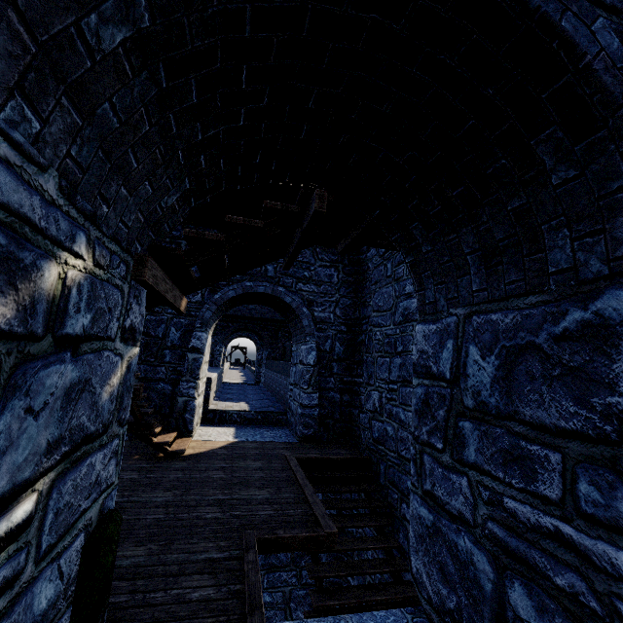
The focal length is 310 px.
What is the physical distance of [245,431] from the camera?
9.47m

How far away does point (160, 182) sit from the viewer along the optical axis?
2277 mm

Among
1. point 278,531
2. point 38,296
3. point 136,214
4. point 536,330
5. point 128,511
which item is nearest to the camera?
point 38,296

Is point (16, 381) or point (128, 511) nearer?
point (16, 381)

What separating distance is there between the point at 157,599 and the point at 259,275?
733 centimetres

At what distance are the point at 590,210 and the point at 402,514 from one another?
6379mm

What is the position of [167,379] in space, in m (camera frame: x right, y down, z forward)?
(-3.79, 1.79, 8.22)

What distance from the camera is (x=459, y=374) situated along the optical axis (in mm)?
2744

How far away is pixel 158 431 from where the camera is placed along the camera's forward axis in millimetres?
6875

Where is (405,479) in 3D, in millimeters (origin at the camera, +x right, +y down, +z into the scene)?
(1875, 3352, 6219)

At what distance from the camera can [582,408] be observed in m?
1.76

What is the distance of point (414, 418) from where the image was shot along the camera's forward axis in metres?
3.37

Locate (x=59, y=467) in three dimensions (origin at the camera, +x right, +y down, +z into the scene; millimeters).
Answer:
(-1345, 835, 1665)

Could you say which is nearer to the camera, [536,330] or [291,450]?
[536,330]

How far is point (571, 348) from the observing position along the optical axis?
1853 mm

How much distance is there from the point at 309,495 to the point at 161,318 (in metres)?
5.91

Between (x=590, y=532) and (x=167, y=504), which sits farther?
(x=167, y=504)

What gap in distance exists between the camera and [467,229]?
2602 millimetres

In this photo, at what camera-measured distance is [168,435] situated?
23.6 feet

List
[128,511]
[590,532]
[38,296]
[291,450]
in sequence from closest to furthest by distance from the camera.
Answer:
[38,296] < [590,532] < [128,511] < [291,450]

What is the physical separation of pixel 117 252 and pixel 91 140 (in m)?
0.76

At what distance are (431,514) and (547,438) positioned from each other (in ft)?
4.95

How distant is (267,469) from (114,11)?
675 centimetres
